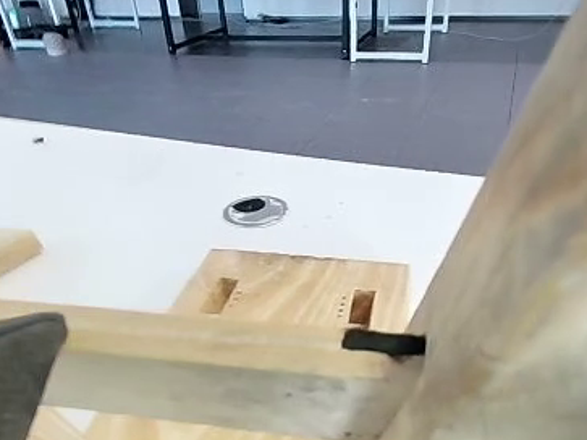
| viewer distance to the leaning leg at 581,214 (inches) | 2.2 |
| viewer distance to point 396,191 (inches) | 15.9 |
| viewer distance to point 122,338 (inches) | 4.0 |
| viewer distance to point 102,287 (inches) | 13.2 |
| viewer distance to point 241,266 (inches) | 13.3 |
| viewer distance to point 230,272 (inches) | 13.1 |
